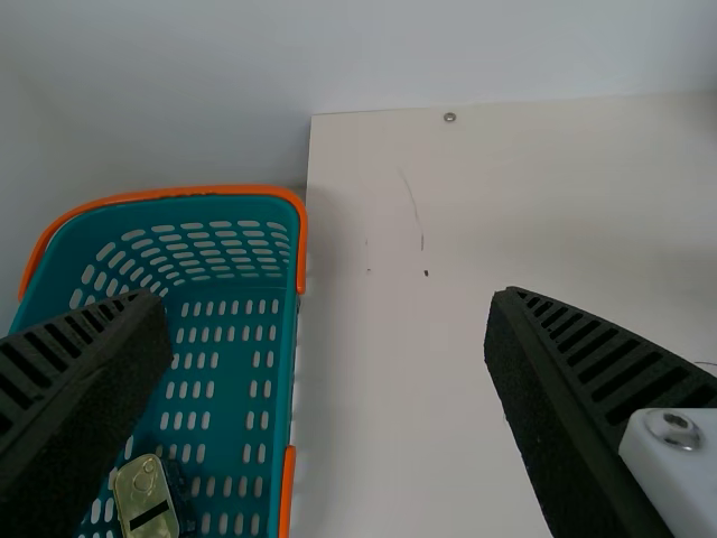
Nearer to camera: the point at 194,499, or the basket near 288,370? the basket near 288,370
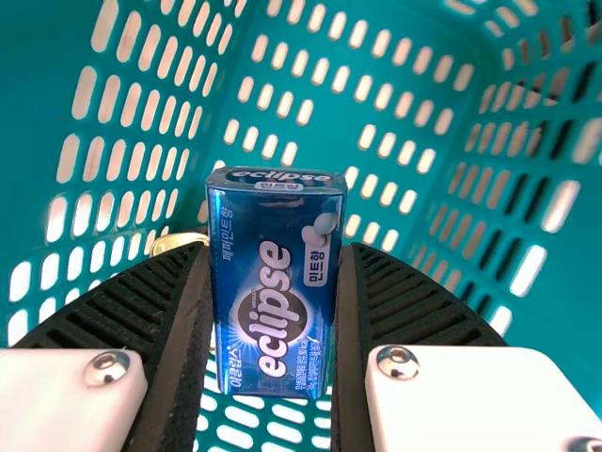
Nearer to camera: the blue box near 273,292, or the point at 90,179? the blue box near 273,292
